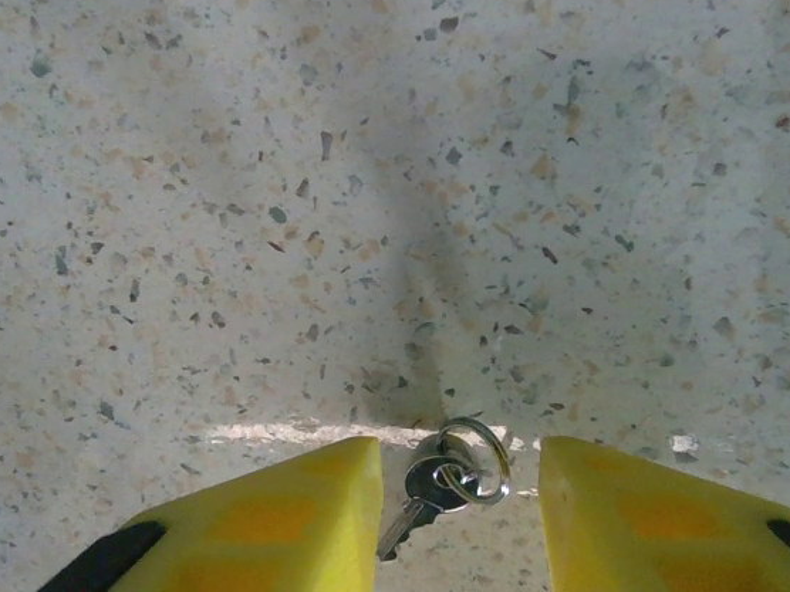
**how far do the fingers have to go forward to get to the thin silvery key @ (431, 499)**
6 mm.

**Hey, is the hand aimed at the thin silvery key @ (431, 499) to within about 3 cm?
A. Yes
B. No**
A

